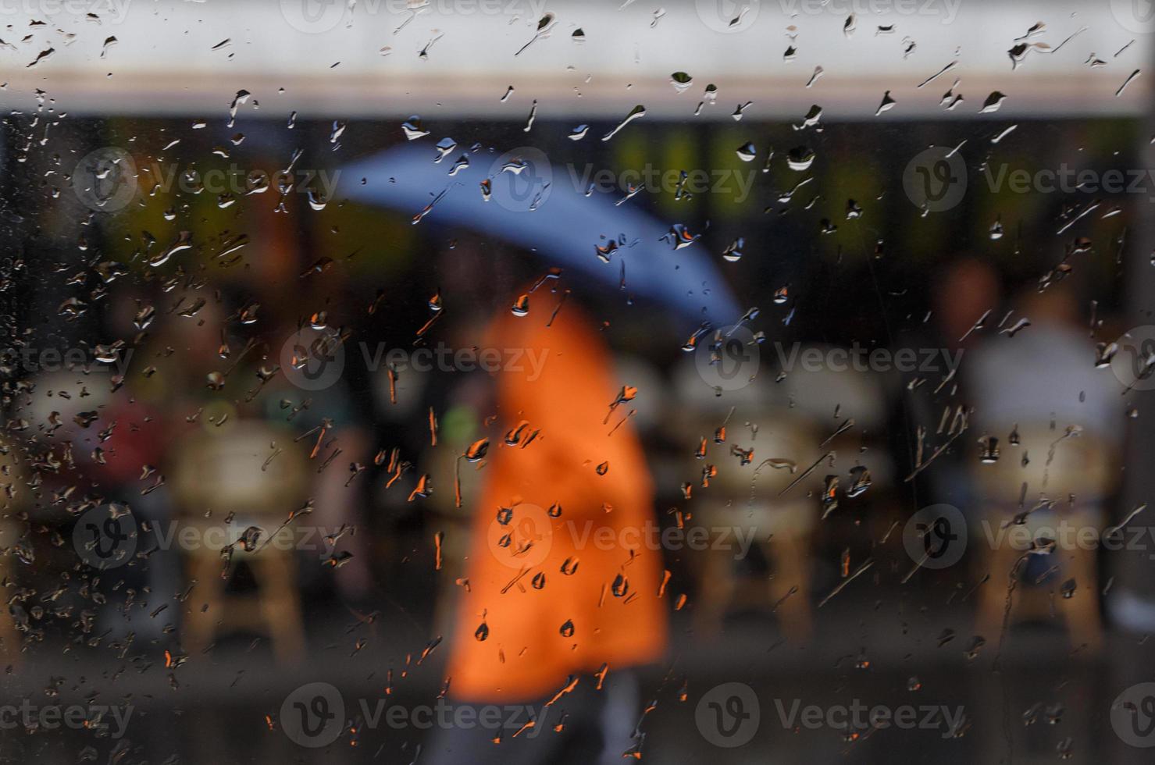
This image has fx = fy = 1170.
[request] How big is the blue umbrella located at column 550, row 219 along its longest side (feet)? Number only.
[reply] 3.2
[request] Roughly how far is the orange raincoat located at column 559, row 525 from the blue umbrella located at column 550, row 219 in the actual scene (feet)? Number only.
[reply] 2.3
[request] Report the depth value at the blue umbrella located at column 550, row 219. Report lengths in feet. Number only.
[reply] 8.8
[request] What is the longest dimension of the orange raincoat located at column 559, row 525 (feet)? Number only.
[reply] 3.0
